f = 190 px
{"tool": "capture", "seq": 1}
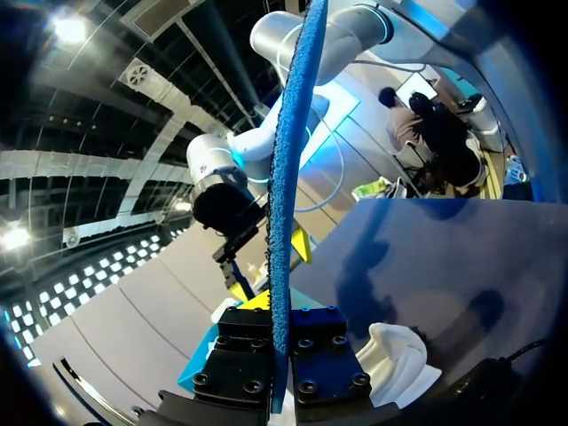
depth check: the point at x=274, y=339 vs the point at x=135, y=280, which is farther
I'd go with the point at x=135, y=280.
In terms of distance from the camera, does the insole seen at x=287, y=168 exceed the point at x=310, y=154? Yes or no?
No
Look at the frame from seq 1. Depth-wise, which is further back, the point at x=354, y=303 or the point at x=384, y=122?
The point at x=384, y=122 is further away.
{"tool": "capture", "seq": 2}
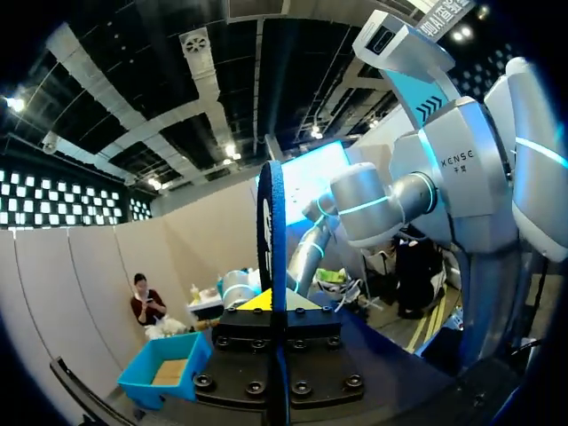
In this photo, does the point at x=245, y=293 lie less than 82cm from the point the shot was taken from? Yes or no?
Yes
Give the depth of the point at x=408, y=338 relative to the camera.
It's roughly 102.4cm from the lens.
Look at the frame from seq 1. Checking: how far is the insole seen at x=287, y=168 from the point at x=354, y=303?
approx 42.2cm
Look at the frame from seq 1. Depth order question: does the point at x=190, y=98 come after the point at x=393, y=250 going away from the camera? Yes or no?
Yes
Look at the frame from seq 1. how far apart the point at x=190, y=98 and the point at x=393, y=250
~580.8cm
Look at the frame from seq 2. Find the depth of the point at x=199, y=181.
It's about 744.2cm away.
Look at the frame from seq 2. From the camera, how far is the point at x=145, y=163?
Depth: 540.0cm.
